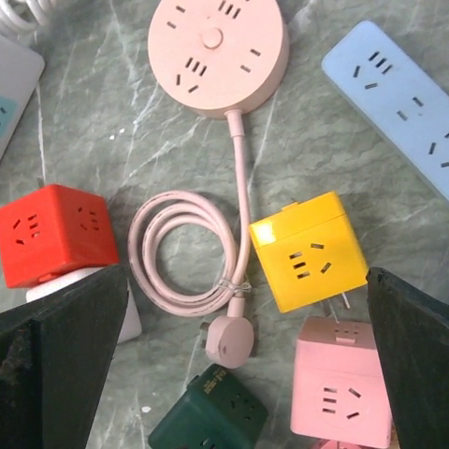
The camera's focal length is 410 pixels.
Q: Which side of centre, right or left, is the only one the red cube at 53,229 is absent from?
A: Right
Q: Which direction should the green adapter be nudged, right or left, to bring it sideways toward the red cube at 53,229 in the picture?
A: Left
Q: With a dark bar growing down from the image's top, would the green adapter stay uncovered longer than the red cube at 53,229?
A: Yes
Q: Treated as a south-up map, would the red cube at 53,229 lie to the north of the green adapter?
A: No
